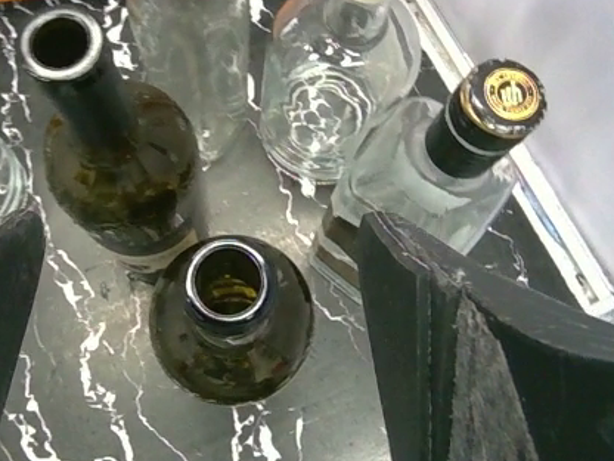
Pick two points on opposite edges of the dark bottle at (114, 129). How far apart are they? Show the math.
Physical size ≈ 6.7 cm
Endpoints: (52, 192), (157, 88)
Size in pixels = √((157 − 52)² + (192 − 88)²) = 148 px
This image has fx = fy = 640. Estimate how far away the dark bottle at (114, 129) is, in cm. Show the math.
Depth = focal length × physical size / size in pixels = 640 × 6.7 / 148 = 29.0 cm
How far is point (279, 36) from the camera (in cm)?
37.9
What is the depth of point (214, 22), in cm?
33.3
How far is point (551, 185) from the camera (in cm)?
52.5
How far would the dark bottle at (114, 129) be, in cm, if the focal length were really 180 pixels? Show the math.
Depth = focal length × physical size / size in pixels = 180 × 6.7 / 148 = 8.1 cm
